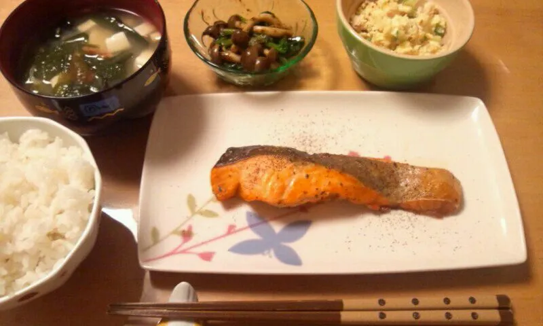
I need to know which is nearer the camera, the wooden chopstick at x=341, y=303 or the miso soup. The wooden chopstick
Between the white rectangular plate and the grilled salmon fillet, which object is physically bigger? The white rectangular plate
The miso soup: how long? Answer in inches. Around 3.6in
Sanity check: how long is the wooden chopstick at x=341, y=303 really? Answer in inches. Around 8.7in
